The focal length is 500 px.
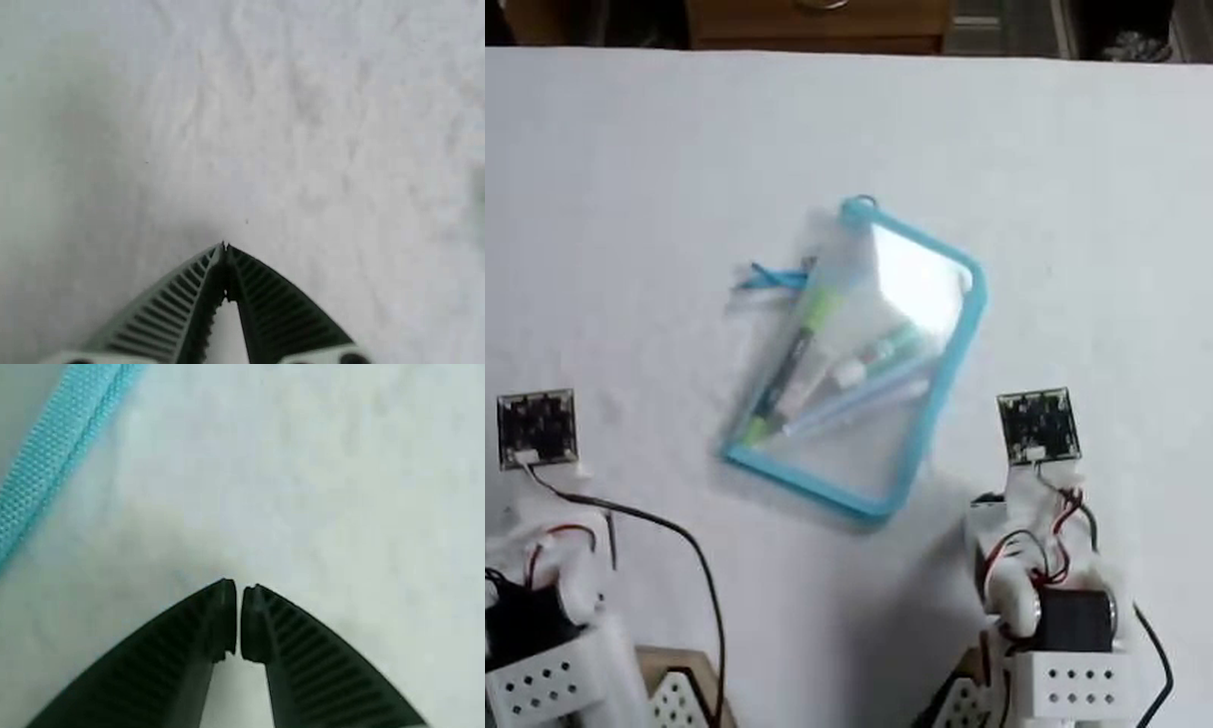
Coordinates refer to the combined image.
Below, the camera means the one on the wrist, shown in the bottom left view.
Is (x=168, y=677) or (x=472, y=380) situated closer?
(x=168, y=677)

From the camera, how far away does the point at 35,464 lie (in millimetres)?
156

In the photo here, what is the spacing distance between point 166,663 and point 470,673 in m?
0.107

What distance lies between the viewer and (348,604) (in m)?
0.160

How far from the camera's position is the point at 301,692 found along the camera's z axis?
0.310 feet

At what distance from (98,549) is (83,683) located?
7.0cm

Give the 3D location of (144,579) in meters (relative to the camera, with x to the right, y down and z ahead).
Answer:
(-0.030, 0.010, 0.156)

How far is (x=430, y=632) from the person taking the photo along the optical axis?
6.42 inches

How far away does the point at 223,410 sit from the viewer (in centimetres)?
16.1

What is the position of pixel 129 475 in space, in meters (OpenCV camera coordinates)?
(-0.036, -0.023, 0.163)

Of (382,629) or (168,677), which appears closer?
(168,677)

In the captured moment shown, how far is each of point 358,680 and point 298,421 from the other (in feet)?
0.313

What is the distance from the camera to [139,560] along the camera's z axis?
157 millimetres

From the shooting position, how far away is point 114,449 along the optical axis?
163 mm

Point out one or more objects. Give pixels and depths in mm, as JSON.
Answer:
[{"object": "pouch", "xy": [63, 429], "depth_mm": 157}]

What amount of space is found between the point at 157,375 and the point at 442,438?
3.84 inches

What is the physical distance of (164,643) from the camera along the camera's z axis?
11.0 centimetres
